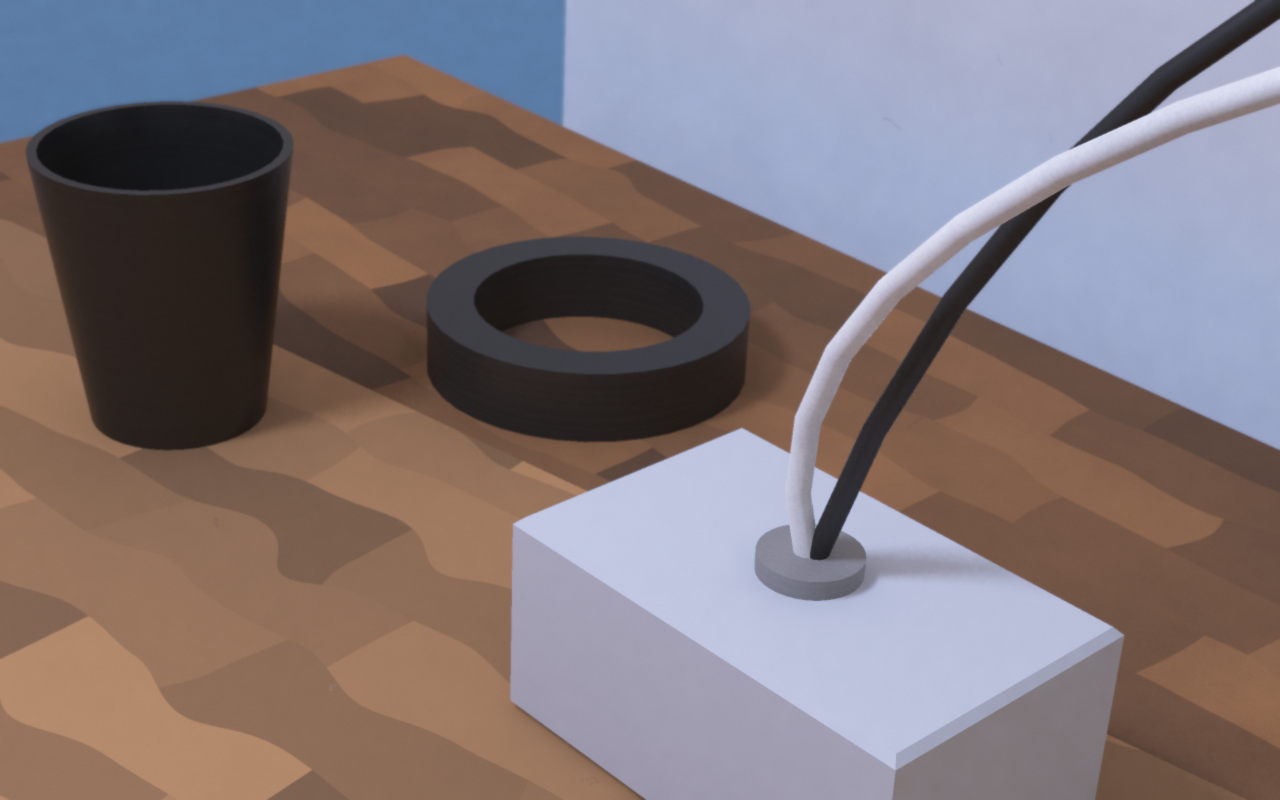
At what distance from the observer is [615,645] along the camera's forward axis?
0.480m

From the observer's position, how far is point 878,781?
16.69 inches

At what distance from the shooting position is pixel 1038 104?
83.8 cm

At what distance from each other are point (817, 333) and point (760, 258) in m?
0.066

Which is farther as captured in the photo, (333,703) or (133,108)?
(133,108)

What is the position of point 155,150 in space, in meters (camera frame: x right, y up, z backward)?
(-0.152, 0.078, -0.649)

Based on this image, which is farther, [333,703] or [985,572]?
[333,703]

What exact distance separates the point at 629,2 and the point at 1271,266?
367 mm

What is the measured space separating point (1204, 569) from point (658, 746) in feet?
0.657

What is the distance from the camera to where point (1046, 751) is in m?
0.461

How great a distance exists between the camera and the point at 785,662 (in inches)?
17.62

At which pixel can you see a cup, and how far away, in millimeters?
[167, 262], 593 millimeters

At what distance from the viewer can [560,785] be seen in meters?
0.496

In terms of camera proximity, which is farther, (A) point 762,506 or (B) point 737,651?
(A) point 762,506

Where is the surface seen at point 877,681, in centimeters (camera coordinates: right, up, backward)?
(5.1, -6.0, -44.3)

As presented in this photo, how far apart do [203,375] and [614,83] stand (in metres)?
0.460

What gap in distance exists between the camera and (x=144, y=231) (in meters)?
0.587

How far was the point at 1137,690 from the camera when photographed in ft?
1.782
